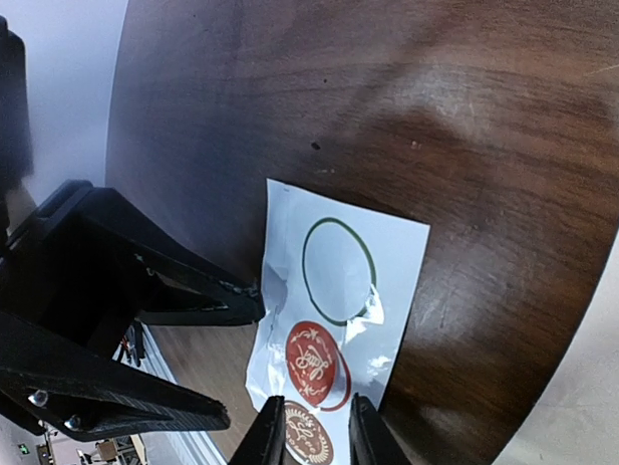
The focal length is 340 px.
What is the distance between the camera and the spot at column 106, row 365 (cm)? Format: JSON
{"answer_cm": 7.6}
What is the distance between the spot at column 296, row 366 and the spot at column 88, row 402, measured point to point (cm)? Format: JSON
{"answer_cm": 8.1}
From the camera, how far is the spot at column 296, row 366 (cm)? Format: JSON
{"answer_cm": 12.3}
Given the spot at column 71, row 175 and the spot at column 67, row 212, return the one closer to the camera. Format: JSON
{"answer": "spot at column 67, row 212"}
